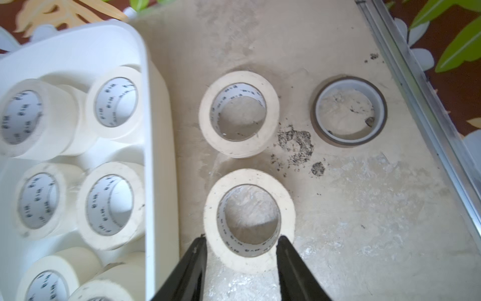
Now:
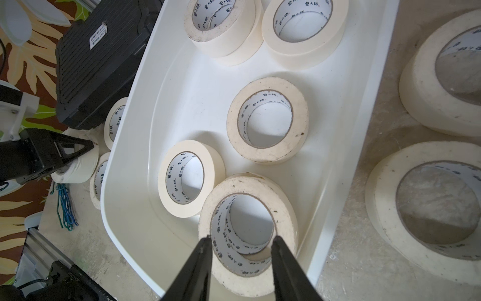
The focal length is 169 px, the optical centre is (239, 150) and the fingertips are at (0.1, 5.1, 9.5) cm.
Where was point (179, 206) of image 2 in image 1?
out of view
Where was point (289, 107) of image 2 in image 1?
[128, 184]
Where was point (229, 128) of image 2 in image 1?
[81, 227]
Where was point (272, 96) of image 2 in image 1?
[117, 177]
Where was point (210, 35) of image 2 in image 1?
[24, 147]
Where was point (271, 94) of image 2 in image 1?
[114, 177]
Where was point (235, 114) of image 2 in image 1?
[82, 211]
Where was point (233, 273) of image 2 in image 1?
out of view
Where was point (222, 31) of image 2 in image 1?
[34, 141]
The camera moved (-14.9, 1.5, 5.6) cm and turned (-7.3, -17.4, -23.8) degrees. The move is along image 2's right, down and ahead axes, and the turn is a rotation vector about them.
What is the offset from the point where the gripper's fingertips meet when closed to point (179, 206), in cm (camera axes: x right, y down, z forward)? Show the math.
Match in image 1: out of view, so can't triangulate
Depth: about 26.9 cm
Right of the camera: about -9.4 cm
Down from the camera: about 8.4 cm
Offset = (right, down, depth) - fingertips = (-9.4, 8.4, 26.9) - (0.1, 5.1, 9.5) = (-9.5, 3.3, 17.4) cm
Would closing now pinch that exact spot? no
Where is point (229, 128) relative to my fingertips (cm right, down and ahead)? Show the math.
Match in image 1: (81, 227)
Lens distortion: small
With the camera's turn undone = (81, 227) rotated by (7.3, 17.4, 23.8) degrees = (150, 145)
Shift in x = 150 - 229 = -79 px
Pixels from centre = 150 - 239 = -89 px
Depth = (focal length * move right - pixels from centre * move ahead) / shift = (169 * (-14.9) - (-89) * 5.6) / (-79) = (-2518.1 - (-498.4)) / (-79) = -2019.7 / (-79) = 25.6 cm
Right of the camera: about -1.4 cm
Down from the camera: about -3.0 cm
Offset = (right, down, depth) - fingertips = (-1.4, -3.0, 25.6) - (0.1, 5.1, 9.5) = (-1.5, -8.1, 16.1) cm
Would closing now pinch that exact spot? no
